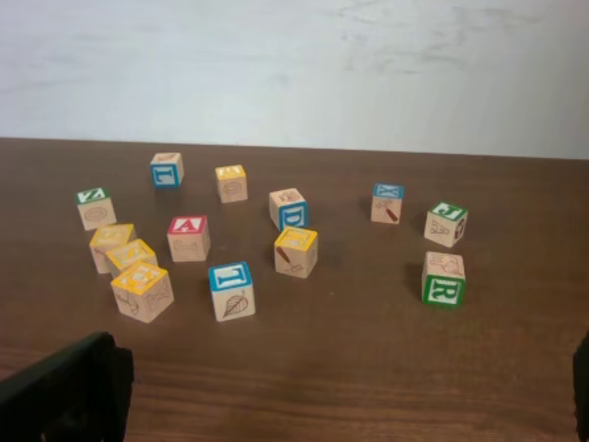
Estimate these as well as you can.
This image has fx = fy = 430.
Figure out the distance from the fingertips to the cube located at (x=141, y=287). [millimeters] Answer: Distance is 266 mm.
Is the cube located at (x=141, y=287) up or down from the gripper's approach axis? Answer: The gripper should go down.
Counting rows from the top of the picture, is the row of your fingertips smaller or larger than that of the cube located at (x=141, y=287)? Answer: The row number is larger for the fingertips.
